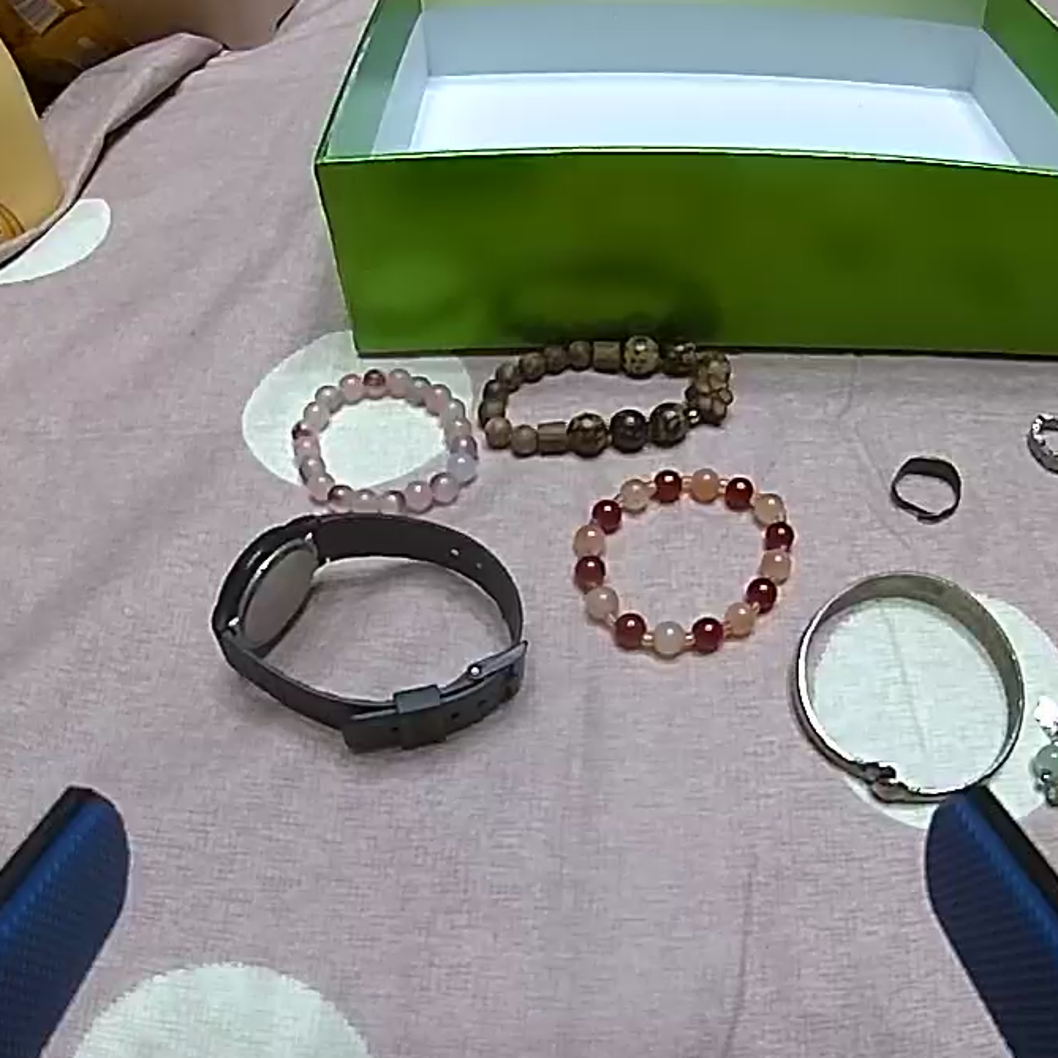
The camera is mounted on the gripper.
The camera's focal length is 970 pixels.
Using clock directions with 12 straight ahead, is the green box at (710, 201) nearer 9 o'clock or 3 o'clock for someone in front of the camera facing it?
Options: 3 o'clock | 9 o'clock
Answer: 9 o'clock
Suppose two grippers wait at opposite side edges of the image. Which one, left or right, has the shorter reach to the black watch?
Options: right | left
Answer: left
